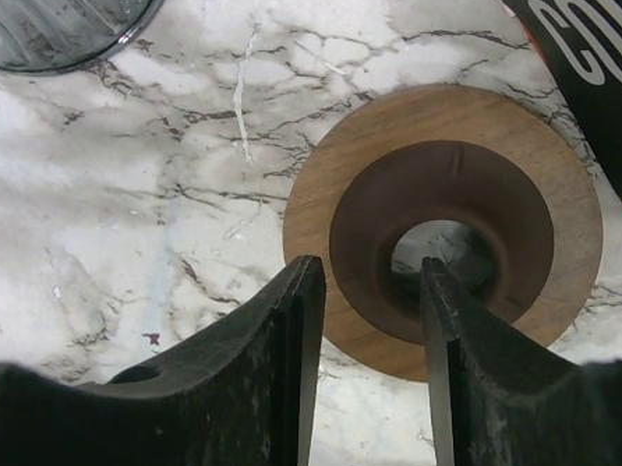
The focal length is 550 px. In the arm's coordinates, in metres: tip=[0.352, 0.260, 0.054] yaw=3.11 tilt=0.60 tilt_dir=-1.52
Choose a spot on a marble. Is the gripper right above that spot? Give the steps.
Marble: at (115, 191)
Going straight down, the gripper lands at: (375, 245)
Offset right in the picture ≈ -0.090 m
Offset up in the picture ≈ 0.013 m
Picture right, in the arm's axes = (cos(yaw), sin(yaw)) = (cos(3.11), sin(3.11)) = (-1.000, 0.032)
Picture up, in the arm's axes = (-sin(yaw), cos(yaw)) = (-0.032, -1.000)
Move = offset right × picture right + offset up × picture up = -0.090 × (-1.000, 0.032) + 0.013 × (-0.032, -1.000) = (0.090, -0.016) m
New position = tip + move = (0.352, 0.260) + (0.090, -0.016) = (0.442, 0.244) m
Distance to move = √(0.090² + (-0.016)²) = 0.091 m
Lined up (within 0.02 m)? 0.091 ≥ 0.02, so no
